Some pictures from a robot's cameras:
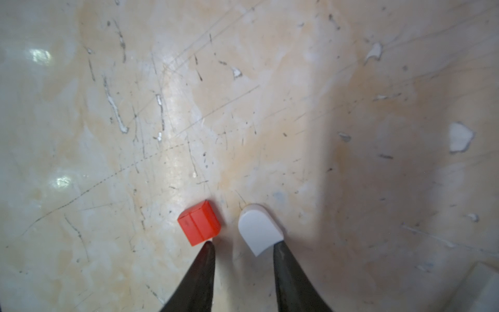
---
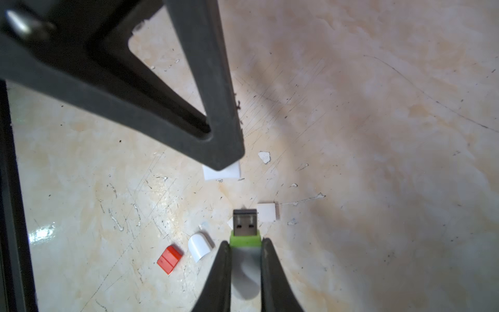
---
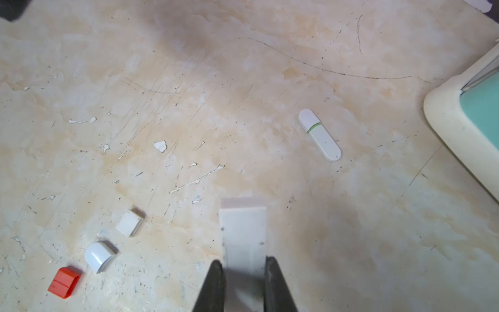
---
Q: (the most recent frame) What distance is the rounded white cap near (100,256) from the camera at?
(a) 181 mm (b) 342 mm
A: a
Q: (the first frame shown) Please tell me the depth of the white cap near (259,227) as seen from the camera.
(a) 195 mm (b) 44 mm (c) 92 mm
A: c
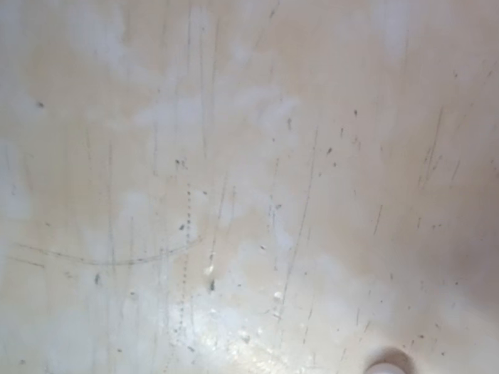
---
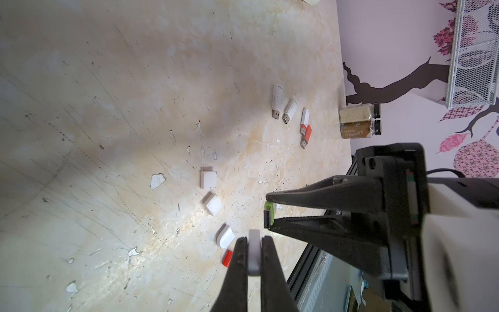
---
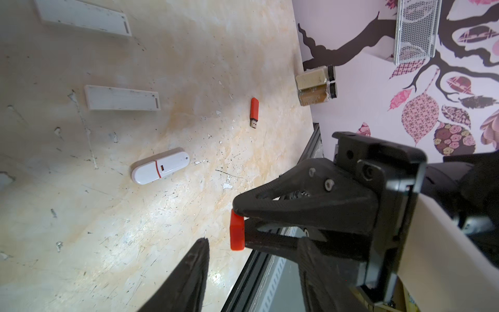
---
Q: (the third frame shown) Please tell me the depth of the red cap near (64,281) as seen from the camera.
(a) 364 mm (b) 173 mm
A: b
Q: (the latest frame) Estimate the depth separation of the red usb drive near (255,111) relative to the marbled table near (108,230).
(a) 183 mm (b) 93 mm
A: a
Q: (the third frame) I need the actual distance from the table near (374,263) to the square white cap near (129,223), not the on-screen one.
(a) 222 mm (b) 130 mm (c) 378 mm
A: a
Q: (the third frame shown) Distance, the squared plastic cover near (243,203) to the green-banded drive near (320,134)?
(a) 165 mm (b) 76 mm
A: a
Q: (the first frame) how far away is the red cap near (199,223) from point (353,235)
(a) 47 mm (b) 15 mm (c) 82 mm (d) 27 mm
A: c
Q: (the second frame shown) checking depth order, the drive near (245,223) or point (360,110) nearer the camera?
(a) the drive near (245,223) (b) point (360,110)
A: a
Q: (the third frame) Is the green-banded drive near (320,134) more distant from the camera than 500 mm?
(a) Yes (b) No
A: b
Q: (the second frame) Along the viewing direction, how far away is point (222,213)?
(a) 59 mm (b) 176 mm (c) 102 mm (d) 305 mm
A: b
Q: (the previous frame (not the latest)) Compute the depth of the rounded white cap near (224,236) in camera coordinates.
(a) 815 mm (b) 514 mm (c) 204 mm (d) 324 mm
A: c
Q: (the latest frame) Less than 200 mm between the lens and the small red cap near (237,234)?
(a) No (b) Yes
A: b
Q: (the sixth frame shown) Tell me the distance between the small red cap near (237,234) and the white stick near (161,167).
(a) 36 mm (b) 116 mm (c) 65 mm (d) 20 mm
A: b
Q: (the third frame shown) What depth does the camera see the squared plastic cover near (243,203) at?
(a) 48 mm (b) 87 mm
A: b
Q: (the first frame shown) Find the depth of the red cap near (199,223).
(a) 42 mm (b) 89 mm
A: b
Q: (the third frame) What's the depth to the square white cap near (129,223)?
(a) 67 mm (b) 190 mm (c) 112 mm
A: b
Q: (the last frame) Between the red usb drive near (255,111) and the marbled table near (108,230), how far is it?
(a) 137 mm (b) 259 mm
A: b
